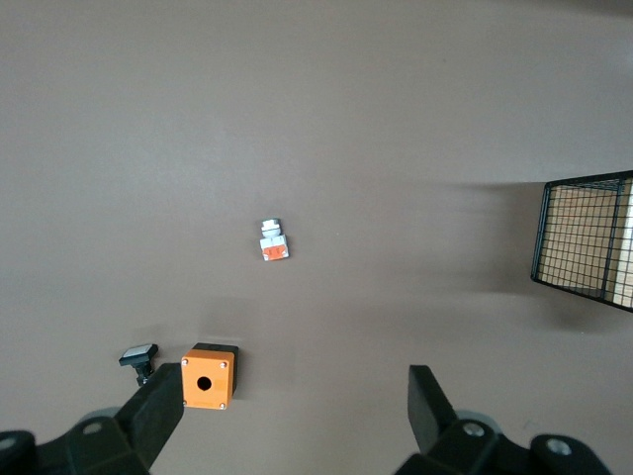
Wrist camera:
Operator: what's the real distance pixel (82, 260) to pixel (26, 216)
(Unit: centimeters) Just the number.
Robot: 11.4
Operator: Can you tell how far pixel (82, 260) is from the camera in centimeters? Just the number.
Robot: 61.9
Operator: What distance separates pixel (512, 33) from the camera in centimeters? Just the number.
Robot: 58.1
Operator: Compute the depth of pixel (401, 42) in camera coordinates. (Unit: centimeters) Just the number.
Robot: 58.4
Operator: What depth does the camera see pixel (26, 216) at in centimeters? Just the number.
Robot: 61.4
Operator: Give me the range from the camera to pixel (402, 218). (Unit: centimeters) Just the number.
Robot: 60.6
Operator: Tell me the distance from the viewpoint to pixel (258, 426). (Unit: centimeters) Just the number.
Robot: 63.8
